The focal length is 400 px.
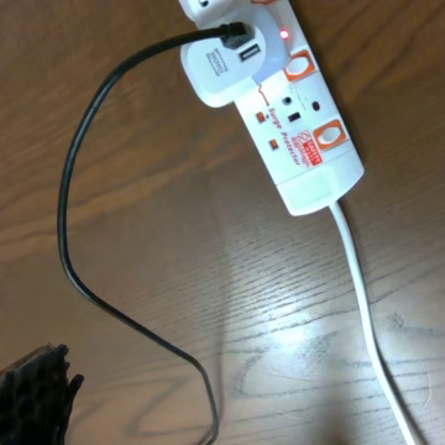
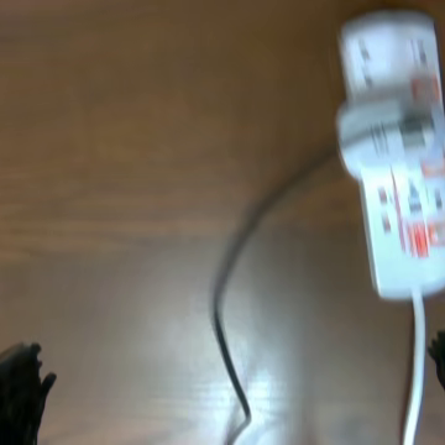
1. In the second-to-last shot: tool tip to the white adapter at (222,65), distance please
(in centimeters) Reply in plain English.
The distance from the fingertips to the white adapter at (222,65) is 21.4 centimetres.
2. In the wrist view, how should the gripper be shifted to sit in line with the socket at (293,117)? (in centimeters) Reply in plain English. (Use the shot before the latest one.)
Aiming the tool tip at the socket at (293,117) without moving forward requires 3.0 centimetres right and 1.8 centimetres up.
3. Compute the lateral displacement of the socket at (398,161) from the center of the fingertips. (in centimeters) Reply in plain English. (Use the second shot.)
The off-center distance of the socket at (398,161) from the gripper centerline is 11.7 centimetres right.
